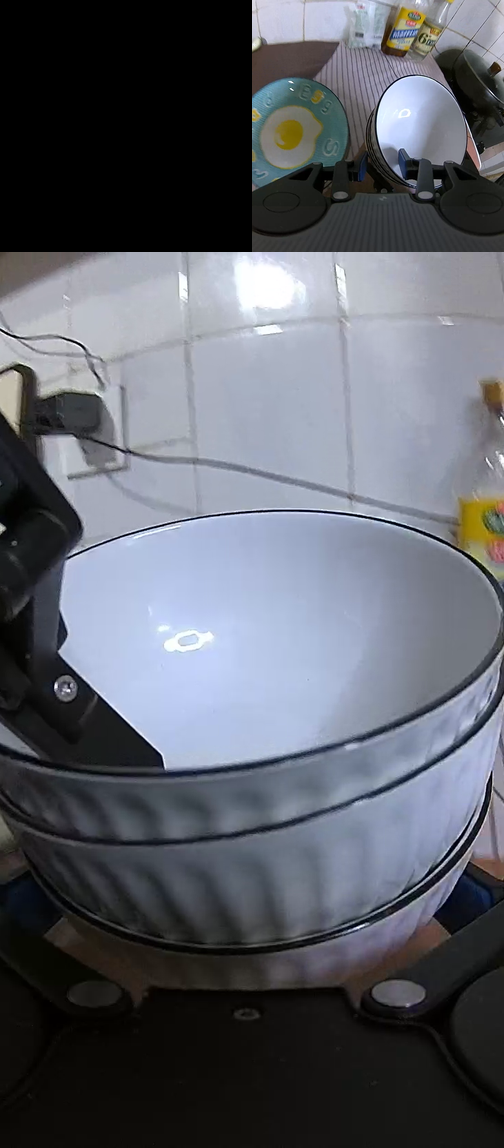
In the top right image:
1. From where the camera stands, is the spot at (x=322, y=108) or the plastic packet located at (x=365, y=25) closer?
The spot at (x=322, y=108).
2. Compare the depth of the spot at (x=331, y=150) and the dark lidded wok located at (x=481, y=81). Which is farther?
The dark lidded wok located at (x=481, y=81).
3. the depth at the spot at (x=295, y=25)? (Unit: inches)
11.3 inches.
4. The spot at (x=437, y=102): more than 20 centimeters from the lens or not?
No.
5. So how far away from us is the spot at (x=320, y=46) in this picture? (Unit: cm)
34.6 centimeters.
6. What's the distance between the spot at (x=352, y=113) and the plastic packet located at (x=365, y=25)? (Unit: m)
0.245 meters.
